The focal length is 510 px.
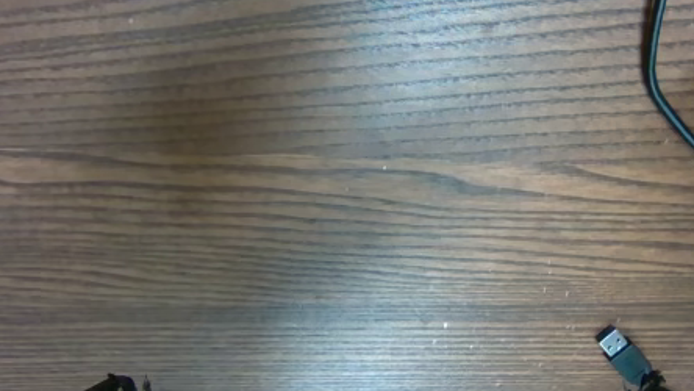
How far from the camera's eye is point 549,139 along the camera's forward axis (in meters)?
0.228

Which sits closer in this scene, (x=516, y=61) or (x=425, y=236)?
(x=516, y=61)

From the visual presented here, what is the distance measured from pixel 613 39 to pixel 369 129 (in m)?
0.114

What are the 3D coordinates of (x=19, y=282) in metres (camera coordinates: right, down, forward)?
(-0.147, 0.039, 0.239)

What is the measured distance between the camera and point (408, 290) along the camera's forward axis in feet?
0.807

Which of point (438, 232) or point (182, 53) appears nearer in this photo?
point (182, 53)

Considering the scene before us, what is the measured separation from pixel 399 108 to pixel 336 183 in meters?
0.043

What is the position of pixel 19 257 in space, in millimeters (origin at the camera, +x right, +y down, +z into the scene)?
(-144, 28, 236)

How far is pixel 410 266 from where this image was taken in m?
0.243

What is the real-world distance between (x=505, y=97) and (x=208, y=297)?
0.541 ft

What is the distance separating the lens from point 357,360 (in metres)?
0.256

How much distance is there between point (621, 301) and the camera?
0.252 m

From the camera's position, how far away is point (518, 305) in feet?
0.822

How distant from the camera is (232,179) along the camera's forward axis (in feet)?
0.752

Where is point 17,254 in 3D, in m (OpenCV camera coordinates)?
(-0.144, 0.026, 0.235)

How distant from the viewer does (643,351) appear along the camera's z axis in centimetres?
26.0

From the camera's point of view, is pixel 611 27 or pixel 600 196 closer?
pixel 611 27

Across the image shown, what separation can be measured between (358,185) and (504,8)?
3.84 inches

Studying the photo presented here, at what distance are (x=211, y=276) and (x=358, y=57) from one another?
119mm

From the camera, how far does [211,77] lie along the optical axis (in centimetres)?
21.8

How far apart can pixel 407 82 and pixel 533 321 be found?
0.453 ft
